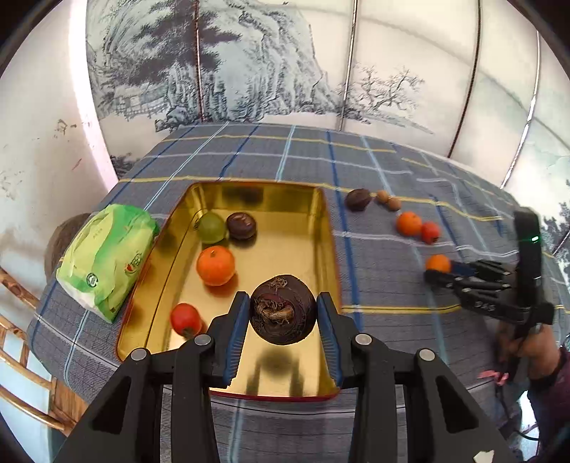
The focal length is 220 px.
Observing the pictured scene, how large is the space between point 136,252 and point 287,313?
195 millimetres

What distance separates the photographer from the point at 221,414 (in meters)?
0.14

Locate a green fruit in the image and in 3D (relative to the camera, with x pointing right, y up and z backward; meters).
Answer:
(211, 225), at (-0.083, 0.019, -0.244)

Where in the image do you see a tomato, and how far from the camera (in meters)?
[185,320], 0.166 meters

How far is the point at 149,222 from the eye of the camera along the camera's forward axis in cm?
22.7

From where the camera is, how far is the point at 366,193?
0.31 metres

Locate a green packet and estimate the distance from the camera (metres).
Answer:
(107, 255), 0.178 metres

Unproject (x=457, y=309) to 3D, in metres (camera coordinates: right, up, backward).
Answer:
(0.224, -0.086, -0.207)

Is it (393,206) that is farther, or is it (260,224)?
(393,206)

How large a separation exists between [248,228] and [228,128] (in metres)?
0.45

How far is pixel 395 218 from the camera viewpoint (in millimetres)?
319

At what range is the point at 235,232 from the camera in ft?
0.85

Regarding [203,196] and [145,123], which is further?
[145,123]

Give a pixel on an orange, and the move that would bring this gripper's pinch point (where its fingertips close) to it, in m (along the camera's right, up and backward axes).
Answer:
[216, 265], offset (-0.065, 0.012, -0.074)

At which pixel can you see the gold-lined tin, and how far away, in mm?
[326, 228], 233 mm

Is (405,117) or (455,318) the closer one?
(455,318)

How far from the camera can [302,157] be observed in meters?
0.44

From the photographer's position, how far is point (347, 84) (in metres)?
0.58

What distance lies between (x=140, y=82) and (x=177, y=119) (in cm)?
22.6

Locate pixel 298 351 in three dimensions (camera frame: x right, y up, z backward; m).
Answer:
(0.013, -0.100, -0.183)

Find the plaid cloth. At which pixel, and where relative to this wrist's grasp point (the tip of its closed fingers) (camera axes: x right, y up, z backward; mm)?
(249,153), offset (-73, 226, -313)

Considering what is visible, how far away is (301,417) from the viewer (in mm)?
137

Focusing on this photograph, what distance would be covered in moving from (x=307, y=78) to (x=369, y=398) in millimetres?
784
